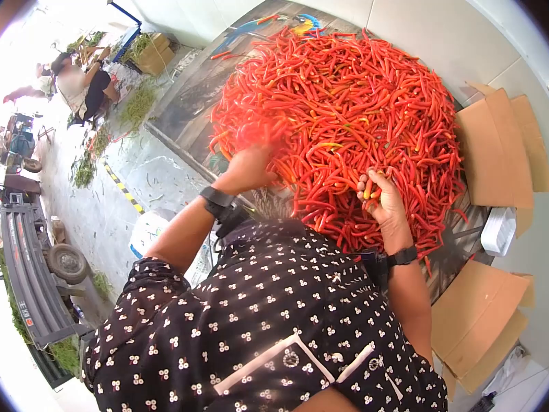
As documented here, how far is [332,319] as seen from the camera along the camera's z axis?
16.7 centimetres

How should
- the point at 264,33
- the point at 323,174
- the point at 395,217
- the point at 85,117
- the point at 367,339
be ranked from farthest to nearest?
the point at 85,117
the point at 264,33
the point at 323,174
the point at 395,217
the point at 367,339

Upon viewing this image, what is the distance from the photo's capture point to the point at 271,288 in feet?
0.611

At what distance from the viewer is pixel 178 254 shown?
30.5 cm

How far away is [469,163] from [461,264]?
0.291m

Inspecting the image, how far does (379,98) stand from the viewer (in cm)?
41.6

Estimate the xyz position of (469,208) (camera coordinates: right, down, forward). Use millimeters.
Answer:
(575, -4, 420)

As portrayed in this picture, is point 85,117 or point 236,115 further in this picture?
point 85,117

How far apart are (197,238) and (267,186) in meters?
0.226

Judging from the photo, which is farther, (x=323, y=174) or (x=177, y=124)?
(x=177, y=124)

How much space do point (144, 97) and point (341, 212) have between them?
1.802m

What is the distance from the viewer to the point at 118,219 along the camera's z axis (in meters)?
1.349

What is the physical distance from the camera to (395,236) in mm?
331

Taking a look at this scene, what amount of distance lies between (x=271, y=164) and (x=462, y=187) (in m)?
0.545

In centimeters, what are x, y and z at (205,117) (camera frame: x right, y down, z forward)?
(-18.9, -24.5, 52.6)

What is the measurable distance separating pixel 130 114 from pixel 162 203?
94.3 cm

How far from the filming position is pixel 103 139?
1.403 meters

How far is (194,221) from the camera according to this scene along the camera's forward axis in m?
0.317

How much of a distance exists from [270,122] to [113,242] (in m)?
1.601

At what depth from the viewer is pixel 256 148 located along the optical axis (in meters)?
0.402

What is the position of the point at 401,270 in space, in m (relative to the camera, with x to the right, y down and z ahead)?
(0.219, 0.107, 0.303)

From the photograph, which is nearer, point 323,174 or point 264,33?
point 323,174

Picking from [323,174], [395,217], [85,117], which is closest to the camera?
[395,217]
